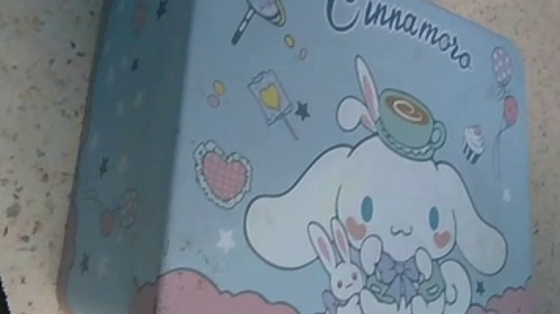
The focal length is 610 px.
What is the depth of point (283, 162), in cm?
17.9
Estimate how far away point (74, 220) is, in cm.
20.4
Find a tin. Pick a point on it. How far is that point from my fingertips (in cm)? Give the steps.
Where the fingertips would meet: at (298, 294), depth ≈ 9.3 cm
Tin: at (306, 165), depth ≈ 18.5 cm
Forward = object depth - fingertip depth = 18.5 - 9.3 = 9.2 cm
Right of the fingertips ≈ 0.4 cm
Down from the fingertips ≈ -0.5 cm
Distance = √(forward² + right² + down²) = √(9.2² + 0.4² + (-0.5)²) = 9.2 cm
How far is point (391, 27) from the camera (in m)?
0.222
